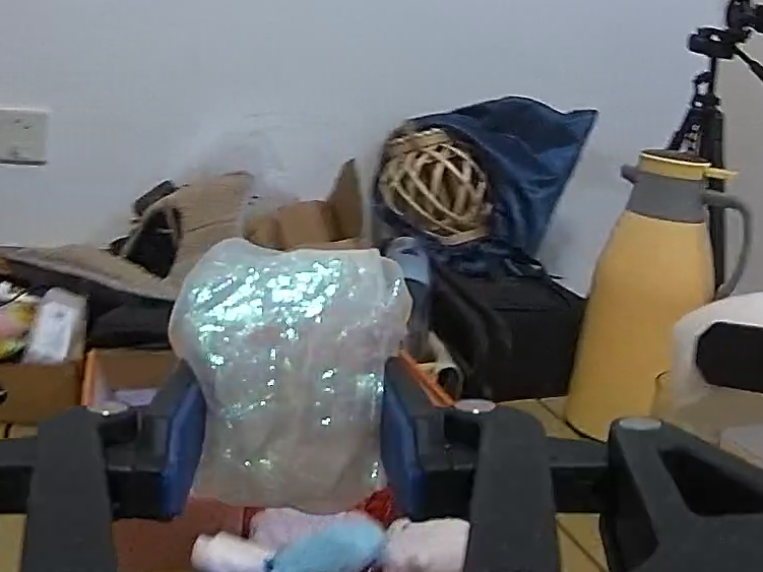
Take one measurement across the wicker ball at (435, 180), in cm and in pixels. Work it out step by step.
True span ≈ 20.1 cm
Edges: (384, 150), (488, 213)
Apparent span = √((488 - 384)² + (213 - 150)²) = 122 px
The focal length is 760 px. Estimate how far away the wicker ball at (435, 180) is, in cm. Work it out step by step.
Depth = focal length × true span / apparent span = 760 × 20.1 / 122 = 125.2 cm
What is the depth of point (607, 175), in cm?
146.8
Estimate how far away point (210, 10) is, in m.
1.230
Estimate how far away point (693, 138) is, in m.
1.216
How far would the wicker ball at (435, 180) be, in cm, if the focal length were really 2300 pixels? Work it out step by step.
Depth = focal length × true span / apparent span = 2300 × 20.1 / 122 = 378.9 cm
